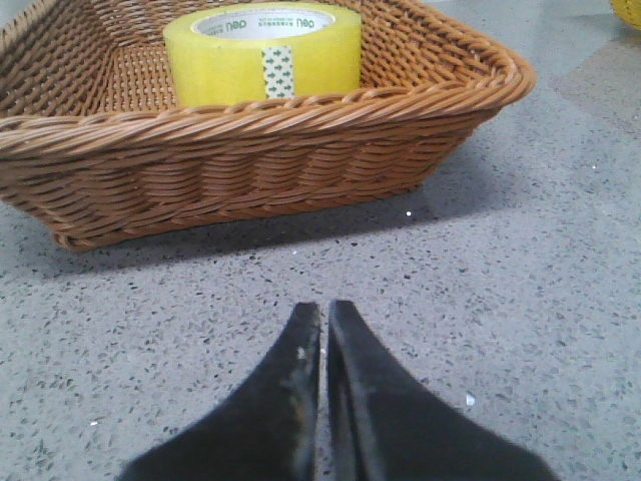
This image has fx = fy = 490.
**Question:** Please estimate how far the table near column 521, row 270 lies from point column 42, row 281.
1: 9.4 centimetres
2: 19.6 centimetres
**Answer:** 2

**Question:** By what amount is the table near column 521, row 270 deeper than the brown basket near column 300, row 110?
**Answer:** 2.9 centimetres

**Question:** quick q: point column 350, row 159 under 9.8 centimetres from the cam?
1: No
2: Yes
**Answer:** 1

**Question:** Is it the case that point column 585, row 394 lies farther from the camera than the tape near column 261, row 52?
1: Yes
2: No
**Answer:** 2

